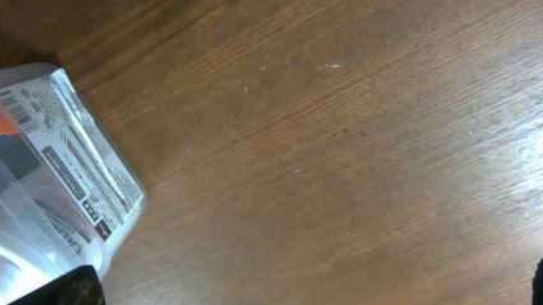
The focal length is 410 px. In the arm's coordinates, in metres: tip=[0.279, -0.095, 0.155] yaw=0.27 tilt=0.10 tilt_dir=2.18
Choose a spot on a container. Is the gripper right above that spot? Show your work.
Container: at (50, 223)
Going straight down, the gripper lands at: (312, 106)
Gap right in the image ≈ -0.116 m
Gap up in the image ≈ -0.031 m
Image right, in the arm's axes = (cos(yaw), sin(yaw)) = (cos(0.27), sin(0.27)) = (0.964, 0.267)
Image up, in the arm's axes = (-sin(yaw), cos(yaw)) = (-0.267, 0.964)
Move = gap right · image right + gap up · image up = -0.116 · (0.964, 0.267) + (-0.031) · (-0.267, 0.964) = (-0.104, -0.061) m
Goal = tip + move = (0.279, -0.095) + (-0.104, -0.061) = (0.175, -0.156) m
Distance to move = √((-0.104)² + (-0.061)²) = 0.121 m
Lined up (within 0.02 m)? 0.121 ≥ 0.02, so no
